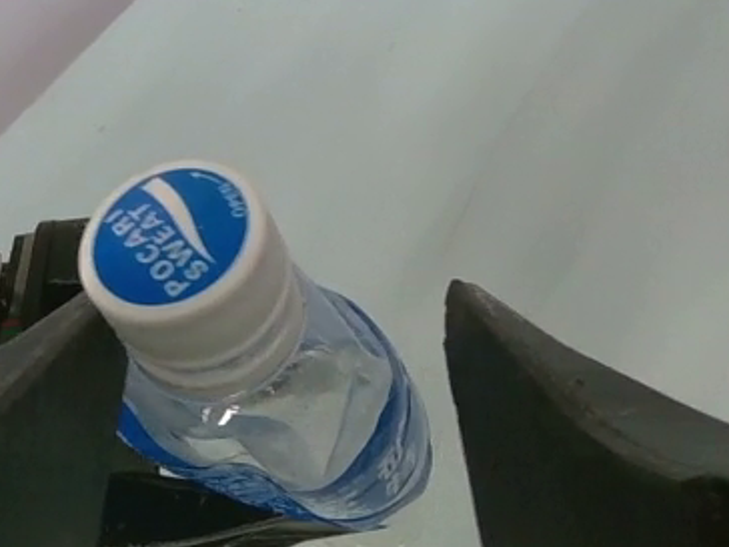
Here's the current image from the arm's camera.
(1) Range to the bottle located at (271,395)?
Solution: I'd say 5.4 inches.
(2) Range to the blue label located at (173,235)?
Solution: I'd say 4.5 inches.
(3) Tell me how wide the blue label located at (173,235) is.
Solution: 0.9 inches wide.
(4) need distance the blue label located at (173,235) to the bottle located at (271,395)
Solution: Approximately 1.6 inches.
